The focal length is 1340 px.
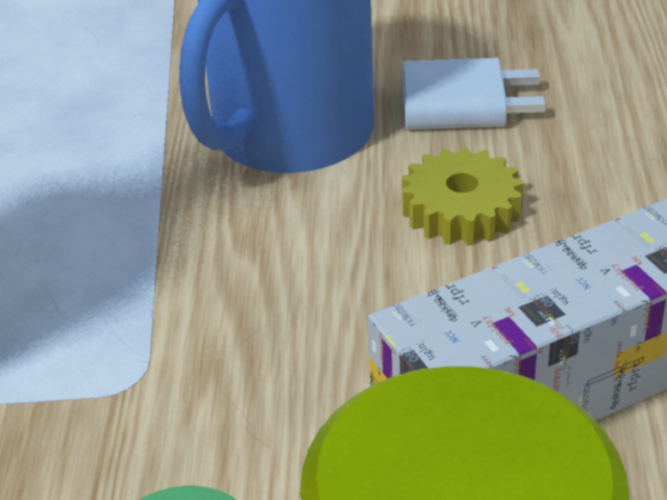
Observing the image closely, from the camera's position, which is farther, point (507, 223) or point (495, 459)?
point (507, 223)

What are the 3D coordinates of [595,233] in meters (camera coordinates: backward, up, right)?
(-0.456, 0.005, 0.089)

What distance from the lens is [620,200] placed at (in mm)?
548

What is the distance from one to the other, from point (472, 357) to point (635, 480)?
0.073 metres

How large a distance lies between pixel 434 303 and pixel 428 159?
0.133 meters

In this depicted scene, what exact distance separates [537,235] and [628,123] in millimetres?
90

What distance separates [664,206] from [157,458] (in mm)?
195

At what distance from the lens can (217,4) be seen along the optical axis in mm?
507

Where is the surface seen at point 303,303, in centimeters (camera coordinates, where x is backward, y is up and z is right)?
(-50.8, -2.0, -1.1)

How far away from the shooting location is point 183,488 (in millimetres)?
261

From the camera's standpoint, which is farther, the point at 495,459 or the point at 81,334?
the point at 81,334

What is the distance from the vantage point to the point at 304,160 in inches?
22.36

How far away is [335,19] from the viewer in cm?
53.1

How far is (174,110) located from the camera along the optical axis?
2.006ft

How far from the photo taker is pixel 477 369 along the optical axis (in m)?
0.325

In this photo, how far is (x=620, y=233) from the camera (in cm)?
45.6

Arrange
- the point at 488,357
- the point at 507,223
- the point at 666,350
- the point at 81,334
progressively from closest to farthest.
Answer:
the point at 488,357, the point at 666,350, the point at 81,334, the point at 507,223
